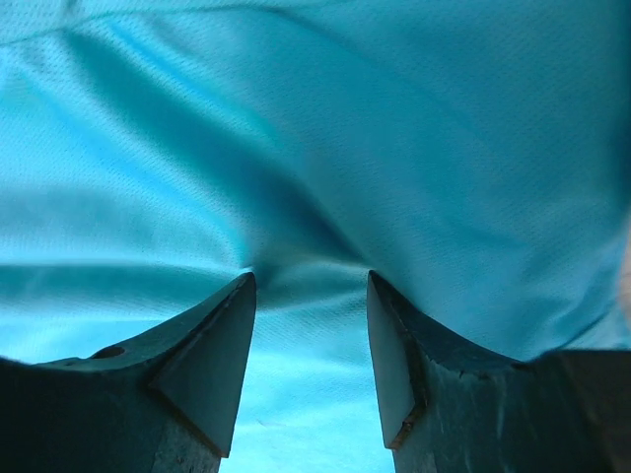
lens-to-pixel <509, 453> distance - 4cm.
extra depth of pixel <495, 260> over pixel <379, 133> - 2cm.
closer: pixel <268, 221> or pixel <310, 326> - Pixel <268, 221>.
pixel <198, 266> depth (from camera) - 15cm.
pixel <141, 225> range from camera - 14cm.
